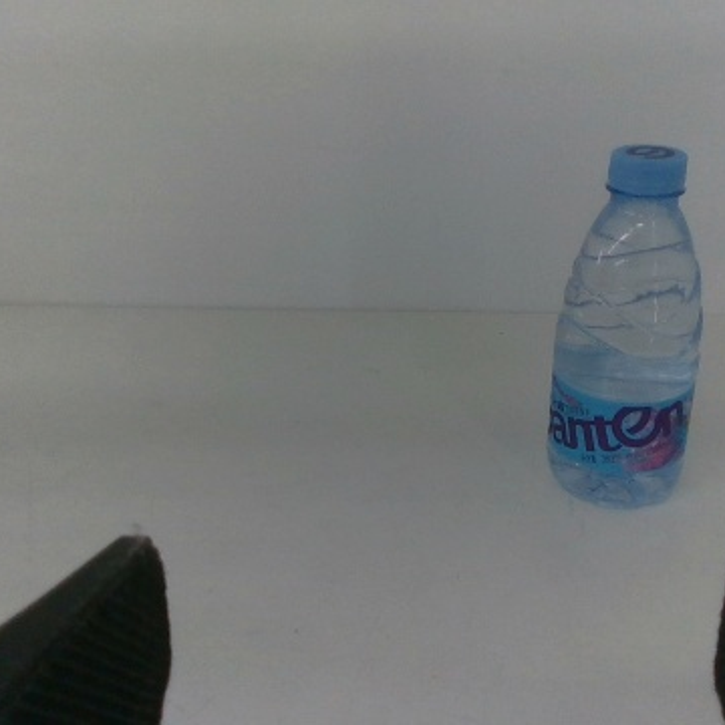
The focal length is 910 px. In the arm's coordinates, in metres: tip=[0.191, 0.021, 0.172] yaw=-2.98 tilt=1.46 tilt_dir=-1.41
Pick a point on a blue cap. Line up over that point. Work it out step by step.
Blue cap: pixel (649, 174)
Going straight down, the gripper lands: below the image
Gap right in the image: about 0.097 m
Gap up in the image: about 0.281 m
Image right, in the arm's axes = (cos(yaw), sin(yaw)) = (cos(-2.98), sin(-2.98)) = (-0.987, -0.161)
Image up, in the arm's axes = (-sin(yaw), cos(yaw)) = (0.161, -0.987)
Move = gap right * image right + gap up * image up = 0.097 * (-0.987, -0.161) + 0.281 * (0.161, -0.987) = (-0.050, -0.293) m
Target = tip + move = (0.191, 0.021) + (-0.050, -0.293) = (0.141, -0.272) m
Length of the move = sqrt((-0.050)^2 + (-0.293)^2) = 0.297 m
Already lined up (within 0.02 m)? 0.297 >= 0.02, so no
